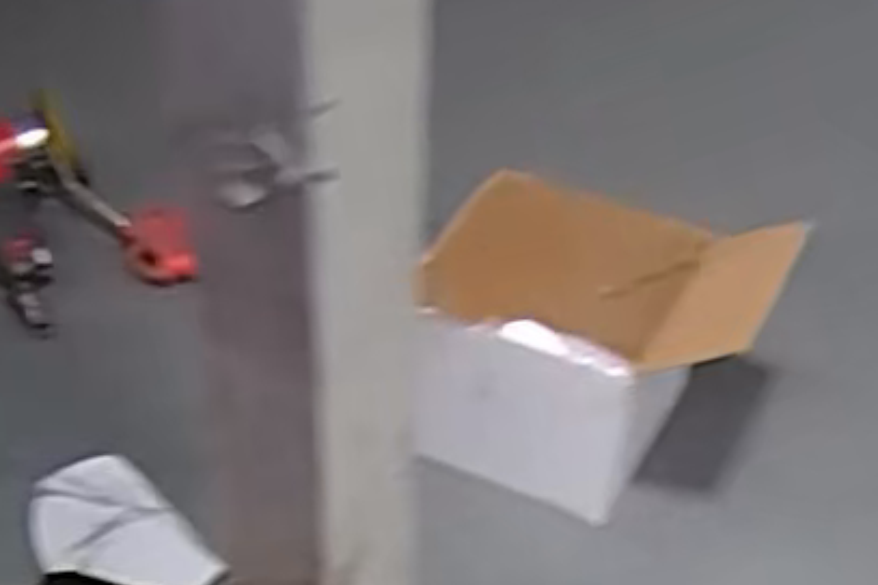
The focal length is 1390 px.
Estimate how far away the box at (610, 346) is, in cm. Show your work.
Endpoints: (420, 264), (763, 327)
True size: about 17.8 cm
Size in the image = sqrt((763 - 420)^2 + (327 - 264)^2) = 349 px
Distance = focal length * true size / size in the image = 1390 * 17.8 / 349 = 70.9 cm
